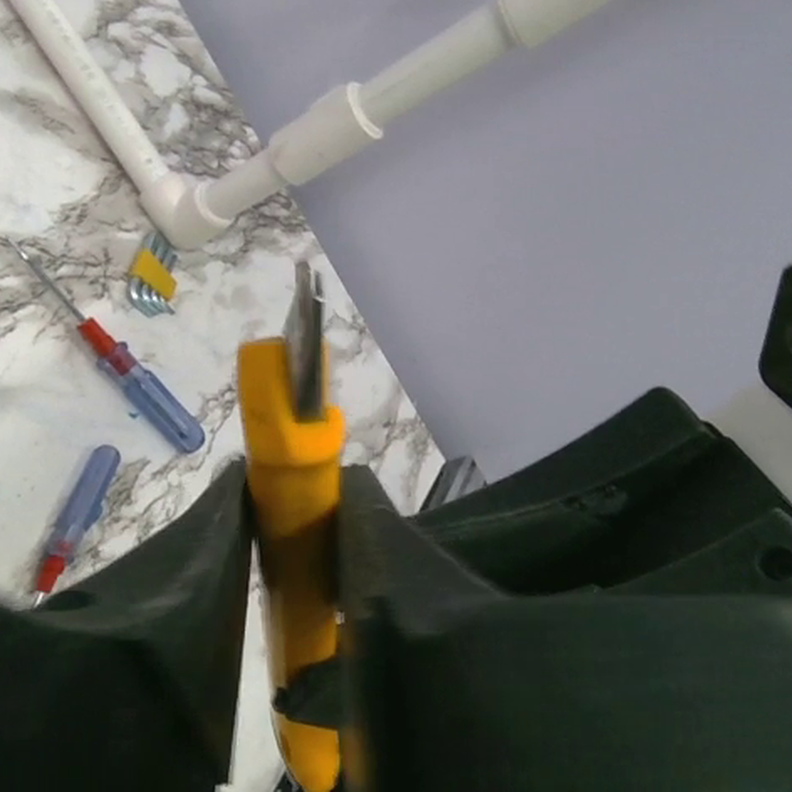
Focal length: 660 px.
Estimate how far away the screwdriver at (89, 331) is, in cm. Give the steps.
Actual size: about 16.6 cm
Endpoints: (2, 237), (197, 448)
Size in pixels = sqrt((197 - 2)^2 + (448 - 237)^2) = 287 px
Depth = focal length * actual size / size in pixels = 660 * 16.6 / 287 = 38.2 cm
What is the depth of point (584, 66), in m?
0.480
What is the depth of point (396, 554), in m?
0.091
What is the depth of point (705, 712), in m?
0.030
